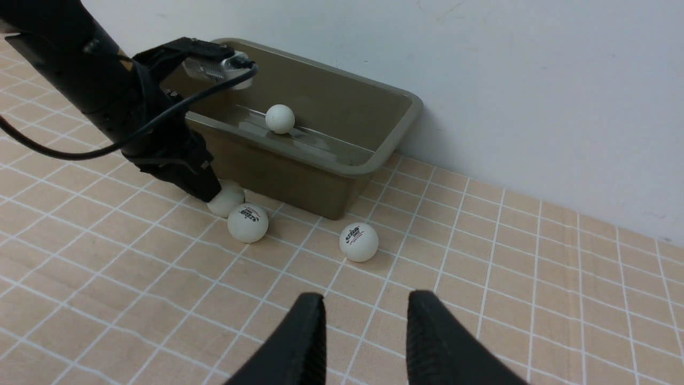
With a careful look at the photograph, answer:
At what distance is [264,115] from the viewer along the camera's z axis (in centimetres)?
70.7

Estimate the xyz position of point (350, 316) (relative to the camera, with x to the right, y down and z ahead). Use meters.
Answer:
(-0.002, 0.105, 0.443)

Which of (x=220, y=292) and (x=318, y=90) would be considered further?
(x=318, y=90)

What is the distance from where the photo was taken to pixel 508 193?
2.135ft

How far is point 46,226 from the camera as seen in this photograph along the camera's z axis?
1.548ft

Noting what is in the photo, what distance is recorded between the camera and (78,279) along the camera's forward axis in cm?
42.8

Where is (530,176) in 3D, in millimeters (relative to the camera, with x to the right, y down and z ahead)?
(234, -32, 641)

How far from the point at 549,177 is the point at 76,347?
55.3cm

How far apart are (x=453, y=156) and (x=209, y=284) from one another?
0.377 m

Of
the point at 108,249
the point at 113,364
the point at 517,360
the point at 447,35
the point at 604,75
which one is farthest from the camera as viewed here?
the point at 447,35

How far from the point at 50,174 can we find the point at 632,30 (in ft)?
2.106

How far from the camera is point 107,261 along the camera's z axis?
0.449m

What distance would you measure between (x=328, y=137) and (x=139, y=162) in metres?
0.311

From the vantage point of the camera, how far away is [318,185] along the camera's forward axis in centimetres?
50.5

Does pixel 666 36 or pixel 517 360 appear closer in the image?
pixel 517 360

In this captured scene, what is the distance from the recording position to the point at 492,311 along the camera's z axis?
1.559ft

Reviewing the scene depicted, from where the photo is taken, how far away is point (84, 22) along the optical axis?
326mm

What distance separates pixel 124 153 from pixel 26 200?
16.3 cm

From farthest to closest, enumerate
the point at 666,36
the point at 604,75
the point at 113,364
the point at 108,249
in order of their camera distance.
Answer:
the point at 604,75, the point at 666,36, the point at 108,249, the point at 113,364

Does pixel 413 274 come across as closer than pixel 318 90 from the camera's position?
Yes

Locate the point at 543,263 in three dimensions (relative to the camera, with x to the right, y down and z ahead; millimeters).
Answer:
(214, 70, 545)

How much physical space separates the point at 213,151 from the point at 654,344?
493 millimetres

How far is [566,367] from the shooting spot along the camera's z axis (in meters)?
0.434
